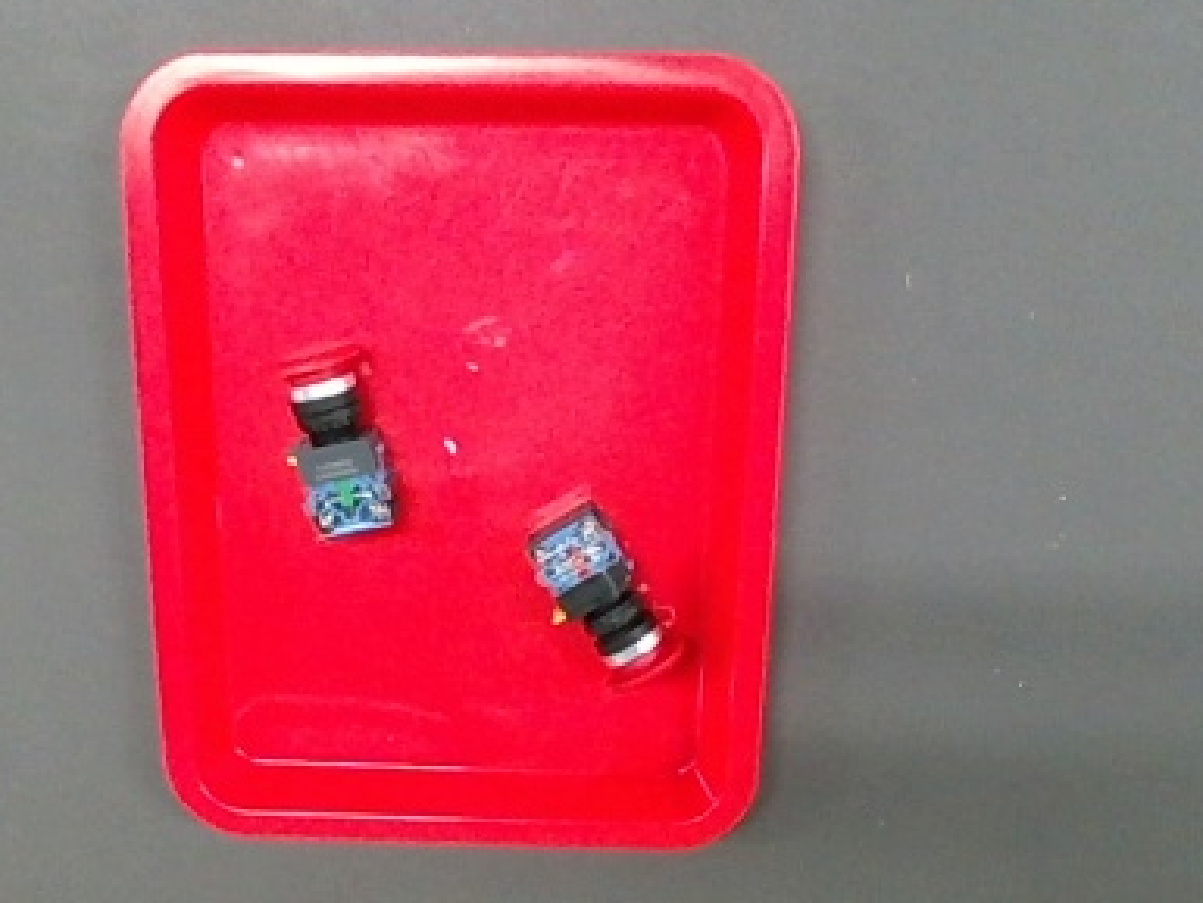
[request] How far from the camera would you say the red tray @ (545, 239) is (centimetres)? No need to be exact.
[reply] 50 cm.
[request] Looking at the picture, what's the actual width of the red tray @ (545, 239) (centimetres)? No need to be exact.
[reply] 26 cm.
